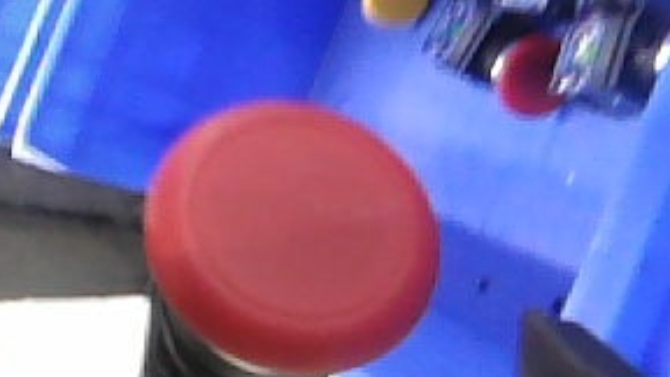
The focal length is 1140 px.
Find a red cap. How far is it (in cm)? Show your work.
Location: (294, 236)
Edges: (159, 173), (426, 306)
Span in the image = sqrt((426 - 159)**2 + (306 - 173)**2) = 298 px
Actual span ~ 3.8 cm
Depth = focal length * actual span / span in the image = 1140 * 3.8 / 298 = 14.5 cm
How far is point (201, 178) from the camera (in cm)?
14.7
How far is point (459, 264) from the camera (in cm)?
52.9
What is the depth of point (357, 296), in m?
0.140
